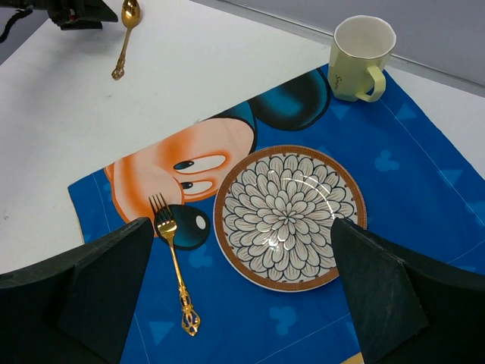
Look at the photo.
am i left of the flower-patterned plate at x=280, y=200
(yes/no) Yes
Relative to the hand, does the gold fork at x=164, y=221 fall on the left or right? Left
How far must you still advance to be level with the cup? 35.8 cm
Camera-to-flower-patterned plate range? 43.9 cm
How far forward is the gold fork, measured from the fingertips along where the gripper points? 16.8 cm
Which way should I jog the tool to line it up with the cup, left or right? Right
